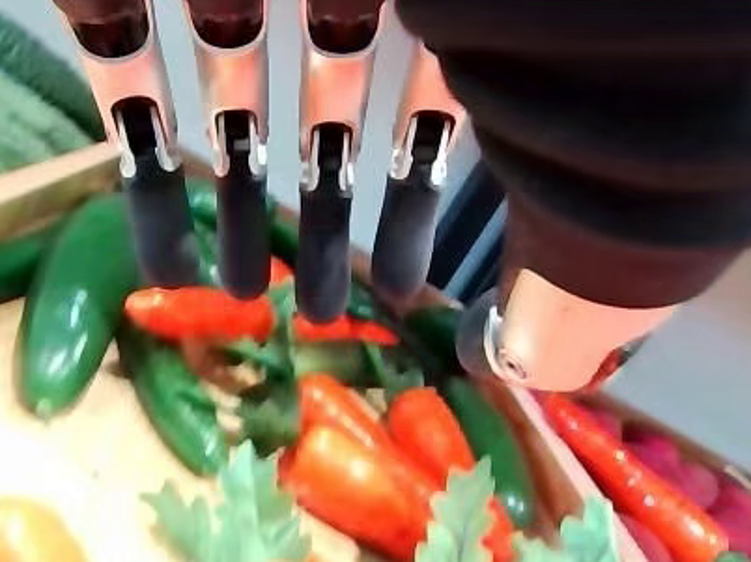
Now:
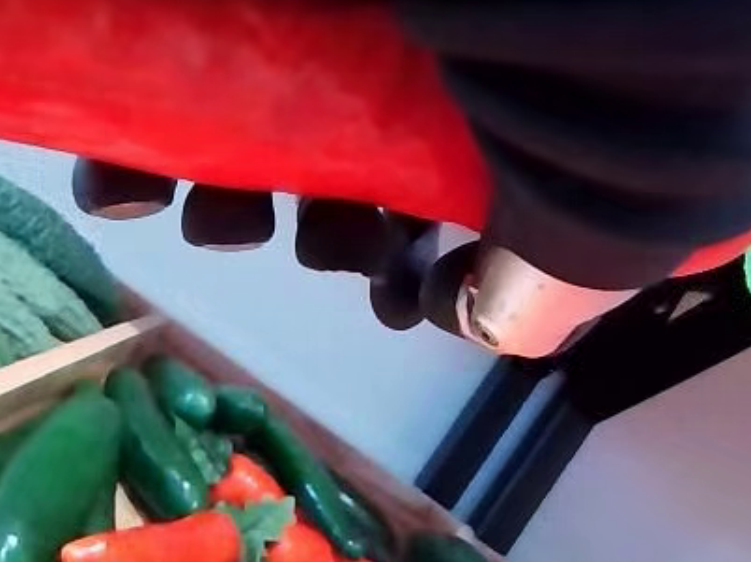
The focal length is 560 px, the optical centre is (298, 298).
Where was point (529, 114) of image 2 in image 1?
on the gripper
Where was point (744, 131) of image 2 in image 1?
on the gripper
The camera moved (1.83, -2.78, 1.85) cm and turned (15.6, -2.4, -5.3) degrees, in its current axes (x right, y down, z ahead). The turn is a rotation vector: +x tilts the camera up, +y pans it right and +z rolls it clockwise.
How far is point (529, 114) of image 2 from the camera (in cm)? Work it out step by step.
Same point in image 1: it moves with the camera, so can't triangulate
Depth ≈ 6.4 cm
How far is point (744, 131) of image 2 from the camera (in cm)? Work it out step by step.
Same point in image 1: it moves with the camera, so can't triangulate
Depth ≈ 5.7 cm
